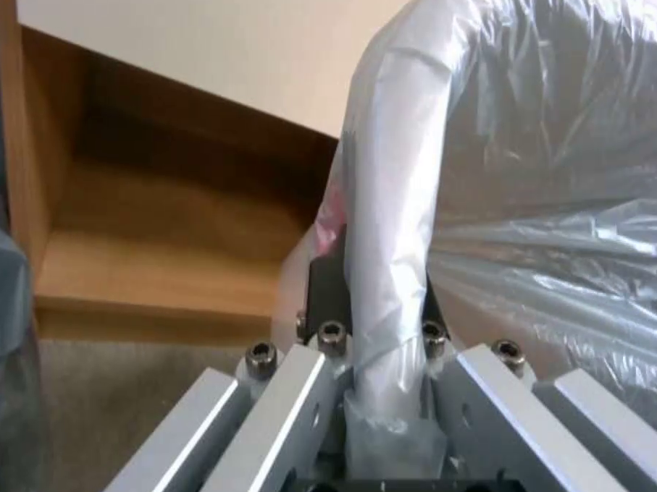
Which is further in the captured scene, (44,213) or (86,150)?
(86,150)

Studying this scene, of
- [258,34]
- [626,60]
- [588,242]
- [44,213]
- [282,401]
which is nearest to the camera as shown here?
[282,401]

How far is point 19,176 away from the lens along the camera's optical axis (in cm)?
27.1

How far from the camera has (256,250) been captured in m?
0.514

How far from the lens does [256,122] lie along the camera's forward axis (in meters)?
0.637

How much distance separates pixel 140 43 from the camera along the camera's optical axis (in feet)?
0.771

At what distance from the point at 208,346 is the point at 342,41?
13.08 inches

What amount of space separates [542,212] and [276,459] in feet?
0.621

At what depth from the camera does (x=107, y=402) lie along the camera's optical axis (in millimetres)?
376

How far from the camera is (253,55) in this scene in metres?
0.262

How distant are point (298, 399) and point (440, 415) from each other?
0.041m

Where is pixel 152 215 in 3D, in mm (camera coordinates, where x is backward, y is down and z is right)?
(-460, -30, -230)

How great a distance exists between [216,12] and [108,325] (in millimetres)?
294

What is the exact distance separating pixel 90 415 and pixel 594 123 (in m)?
0.453

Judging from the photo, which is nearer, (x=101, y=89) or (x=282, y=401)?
(x=282, y=401)

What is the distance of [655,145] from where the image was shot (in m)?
0.167

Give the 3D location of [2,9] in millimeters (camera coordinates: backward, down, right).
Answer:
(-212, -107, -197)

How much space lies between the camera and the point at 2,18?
215 millimetres

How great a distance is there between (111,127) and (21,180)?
277 millimetres

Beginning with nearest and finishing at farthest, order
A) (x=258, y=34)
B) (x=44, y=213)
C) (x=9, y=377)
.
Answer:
(x=258, y=34) < (x=9, y=377) < (x=44, y=213)

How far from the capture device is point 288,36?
262 millimetres

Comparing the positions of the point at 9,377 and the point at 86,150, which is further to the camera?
the point at 86,150

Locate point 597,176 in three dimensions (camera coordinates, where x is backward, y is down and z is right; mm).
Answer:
(-183, -27, 140)
